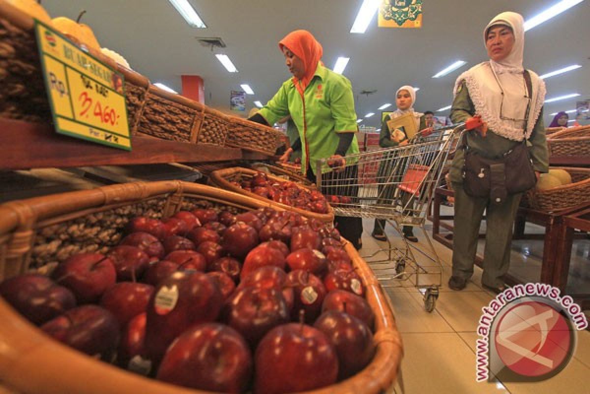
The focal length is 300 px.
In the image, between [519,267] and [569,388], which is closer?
[569,388]

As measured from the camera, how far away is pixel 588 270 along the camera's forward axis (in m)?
2.76

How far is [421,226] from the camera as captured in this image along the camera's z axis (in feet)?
6.20

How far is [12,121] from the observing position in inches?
19.3

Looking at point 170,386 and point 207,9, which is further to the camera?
point 207,9

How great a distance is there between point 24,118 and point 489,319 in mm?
2324

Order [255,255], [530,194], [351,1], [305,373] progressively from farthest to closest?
[351,1]
[530,194]
[255,255]
[305,373]

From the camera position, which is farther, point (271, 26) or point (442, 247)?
point (271, 26)

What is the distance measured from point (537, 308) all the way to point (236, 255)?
208cm

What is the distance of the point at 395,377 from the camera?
1.52 ft

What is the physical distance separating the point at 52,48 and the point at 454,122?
93.1 inches

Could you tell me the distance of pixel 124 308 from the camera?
55 centimetres

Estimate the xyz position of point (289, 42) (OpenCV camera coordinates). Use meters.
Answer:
(-0.04, -1.18, 2.30)

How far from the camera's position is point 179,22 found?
6309 millimetres

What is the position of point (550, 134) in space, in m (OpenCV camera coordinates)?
(2.99, -0.73, 3.51)

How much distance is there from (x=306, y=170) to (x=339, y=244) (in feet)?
5.78

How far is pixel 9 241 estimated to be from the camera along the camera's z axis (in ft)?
1.64

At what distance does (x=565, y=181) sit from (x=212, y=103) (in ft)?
48.8

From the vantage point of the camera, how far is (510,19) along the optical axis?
2000 mm

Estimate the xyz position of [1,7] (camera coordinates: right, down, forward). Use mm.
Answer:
(-456, -294, 467)

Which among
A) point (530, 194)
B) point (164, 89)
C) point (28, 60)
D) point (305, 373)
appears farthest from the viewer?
point (530, 194)

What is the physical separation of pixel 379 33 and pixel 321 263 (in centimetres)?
702

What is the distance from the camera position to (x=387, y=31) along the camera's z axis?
636 cm
